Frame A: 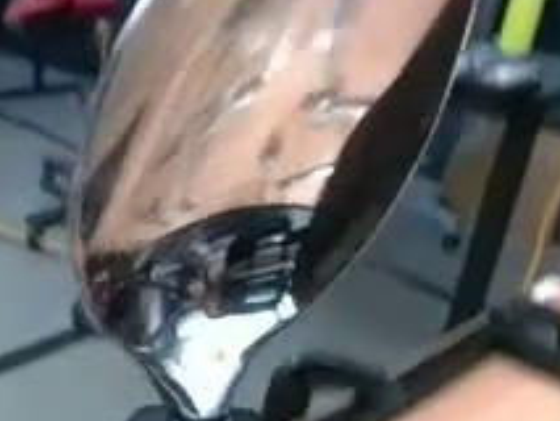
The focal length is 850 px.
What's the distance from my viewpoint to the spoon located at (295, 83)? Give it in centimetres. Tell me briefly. That's 10.1 centimeters.
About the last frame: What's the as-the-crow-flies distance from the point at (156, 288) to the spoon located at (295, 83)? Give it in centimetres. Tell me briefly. Somewhere around 2.8 centimeters.
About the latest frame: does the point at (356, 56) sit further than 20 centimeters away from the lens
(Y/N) N.
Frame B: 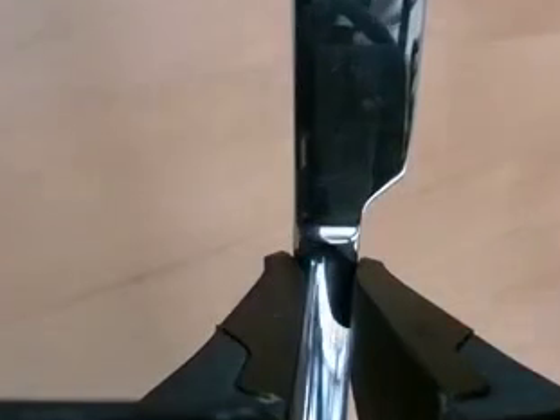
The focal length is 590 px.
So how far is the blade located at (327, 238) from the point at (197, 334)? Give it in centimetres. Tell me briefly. 7.0 centimeters or so.
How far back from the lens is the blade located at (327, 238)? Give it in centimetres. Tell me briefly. That's 9.7 centimeters.
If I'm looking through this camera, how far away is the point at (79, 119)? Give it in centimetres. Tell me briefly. About 13.4 centimeters from the camera.
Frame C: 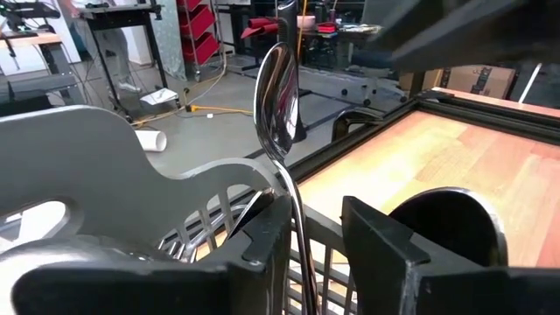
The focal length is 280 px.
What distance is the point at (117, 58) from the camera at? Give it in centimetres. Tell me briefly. It's 290.3 centimeters away.
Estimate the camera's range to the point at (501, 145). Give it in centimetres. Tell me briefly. Around 44.1 centimeters.
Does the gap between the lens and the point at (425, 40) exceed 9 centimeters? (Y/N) Y.
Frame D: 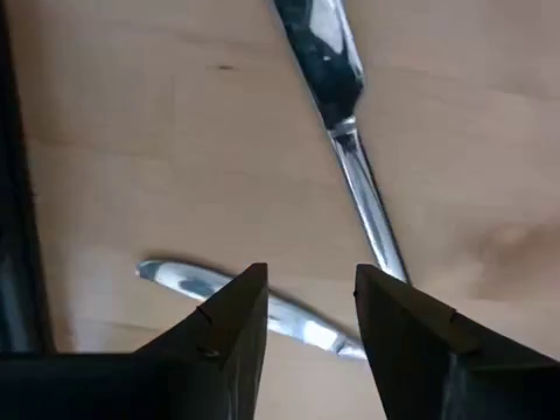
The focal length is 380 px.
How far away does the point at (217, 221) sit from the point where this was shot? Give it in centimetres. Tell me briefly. Somewhere near 16.4 centimeters.
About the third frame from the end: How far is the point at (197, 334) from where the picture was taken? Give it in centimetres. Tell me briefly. It's roughly 15.4 centimeters from the lens.
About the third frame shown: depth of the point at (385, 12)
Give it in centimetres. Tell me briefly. I'd estimate 272.3 centimeters.
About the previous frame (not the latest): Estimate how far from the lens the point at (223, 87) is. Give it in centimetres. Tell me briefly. 361.4 centimeters, roughly.
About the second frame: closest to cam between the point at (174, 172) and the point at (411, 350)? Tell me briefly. The point at (411, 350) is the nearer one.
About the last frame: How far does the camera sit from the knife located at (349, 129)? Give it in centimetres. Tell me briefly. Estimated at 14.4 centimeters.
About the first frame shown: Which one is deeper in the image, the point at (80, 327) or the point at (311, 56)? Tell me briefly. I'd go with the point at (80, 327).
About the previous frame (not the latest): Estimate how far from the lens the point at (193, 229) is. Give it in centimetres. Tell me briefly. Close to 28.4 centimeters.
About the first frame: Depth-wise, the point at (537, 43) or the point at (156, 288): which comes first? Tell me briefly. Looks like the point at (156, 288).
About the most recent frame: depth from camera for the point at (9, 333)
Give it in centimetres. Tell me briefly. Approximately 16.9 centimeters.
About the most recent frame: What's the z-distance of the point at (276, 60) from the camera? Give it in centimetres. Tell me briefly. Close to 13.4 centimeters.
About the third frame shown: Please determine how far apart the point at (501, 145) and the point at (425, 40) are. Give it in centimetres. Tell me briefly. Looks like 39.6 centimeters.
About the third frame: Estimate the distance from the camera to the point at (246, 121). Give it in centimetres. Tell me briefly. I'd estimate 274.4 centimeters.
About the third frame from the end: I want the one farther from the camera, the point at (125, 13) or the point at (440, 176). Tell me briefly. The point at (440, 176), it's more distant.
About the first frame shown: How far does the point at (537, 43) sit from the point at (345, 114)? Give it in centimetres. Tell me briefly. Close to 271.6 centimeters.
